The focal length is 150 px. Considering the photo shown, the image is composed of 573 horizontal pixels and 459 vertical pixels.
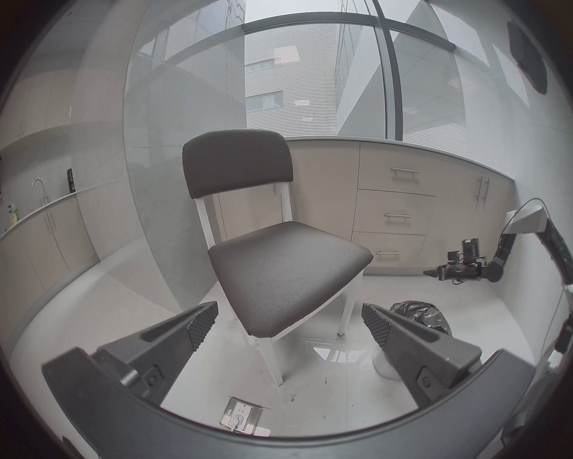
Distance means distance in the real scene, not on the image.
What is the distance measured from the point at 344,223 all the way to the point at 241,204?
568 mm

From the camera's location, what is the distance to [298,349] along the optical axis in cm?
53.7

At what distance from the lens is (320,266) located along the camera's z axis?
1.129 ft

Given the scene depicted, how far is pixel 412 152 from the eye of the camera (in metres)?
0.55

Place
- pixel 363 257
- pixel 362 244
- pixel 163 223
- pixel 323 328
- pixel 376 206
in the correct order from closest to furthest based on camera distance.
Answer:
pixel 363 257, pixel 163 223, pixel 323 328, pixel 376 206, pixel 362 244

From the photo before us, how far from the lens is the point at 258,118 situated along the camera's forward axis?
3.598ft

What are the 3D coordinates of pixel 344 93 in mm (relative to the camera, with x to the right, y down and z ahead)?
(436, -1023, 882)

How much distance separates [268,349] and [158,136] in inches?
30.97

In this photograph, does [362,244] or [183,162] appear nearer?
[183,162]

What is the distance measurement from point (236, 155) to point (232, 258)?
314 mm

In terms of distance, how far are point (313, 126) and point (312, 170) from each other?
635mm

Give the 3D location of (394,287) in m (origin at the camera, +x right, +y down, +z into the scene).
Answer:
(0.664, 0.358, 0.801)

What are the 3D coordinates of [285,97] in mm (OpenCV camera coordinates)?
(-8, -1035, 984)

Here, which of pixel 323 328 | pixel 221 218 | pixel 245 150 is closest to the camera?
pixel 245 150

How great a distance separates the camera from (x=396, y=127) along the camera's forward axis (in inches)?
32.69

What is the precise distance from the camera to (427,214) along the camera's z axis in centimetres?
64.3

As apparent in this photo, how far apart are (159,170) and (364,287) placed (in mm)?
1193

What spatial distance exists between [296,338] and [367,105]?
154.2cm

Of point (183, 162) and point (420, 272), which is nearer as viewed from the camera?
point (183, 162)

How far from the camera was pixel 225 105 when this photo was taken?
823mm

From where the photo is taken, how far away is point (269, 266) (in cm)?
35.3

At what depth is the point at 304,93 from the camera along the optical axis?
94.4cm

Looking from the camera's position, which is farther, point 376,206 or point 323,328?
point 376,206
